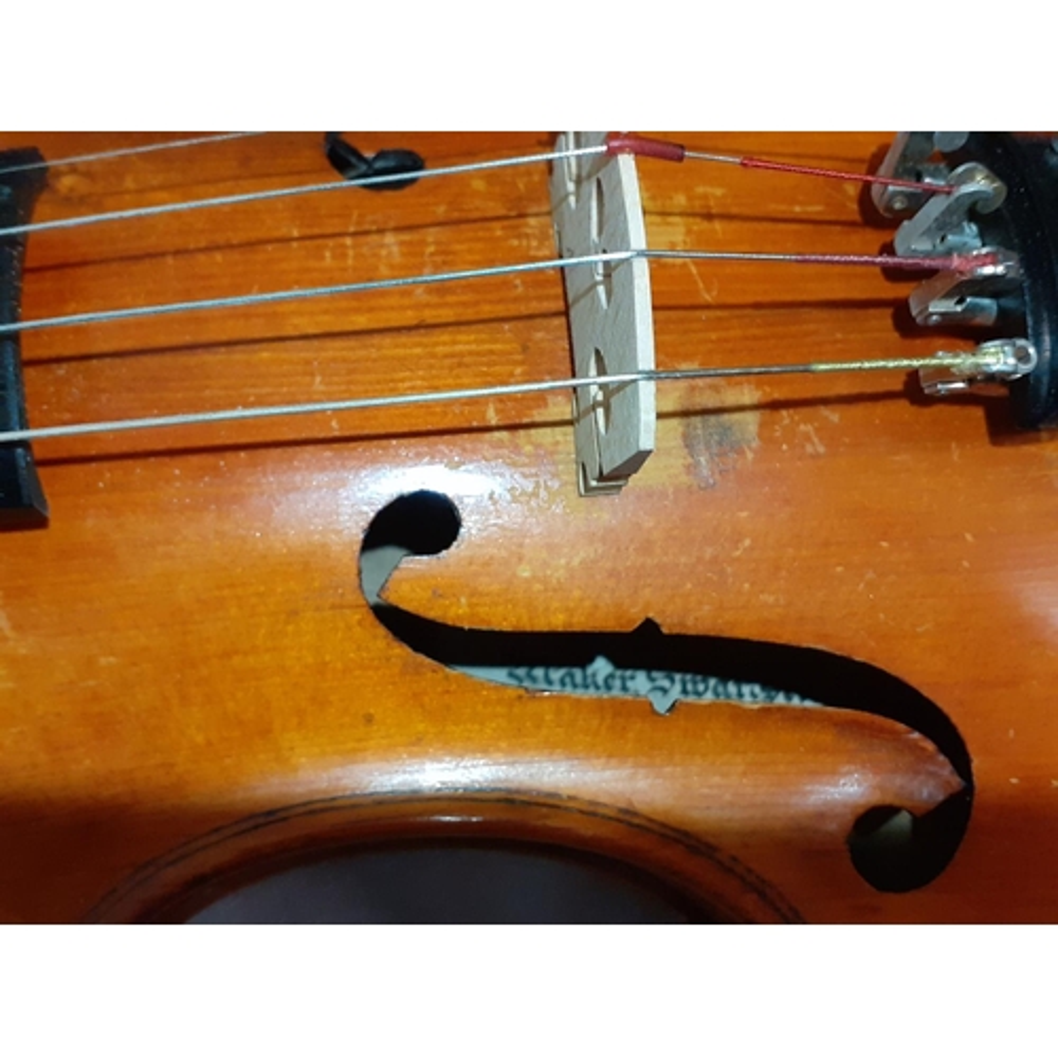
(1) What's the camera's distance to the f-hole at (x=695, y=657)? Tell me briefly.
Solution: 17.7 cm.
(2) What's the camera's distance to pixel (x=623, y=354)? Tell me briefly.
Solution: 14.7 cm.
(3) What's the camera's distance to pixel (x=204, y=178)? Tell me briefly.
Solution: 16.7 cm.
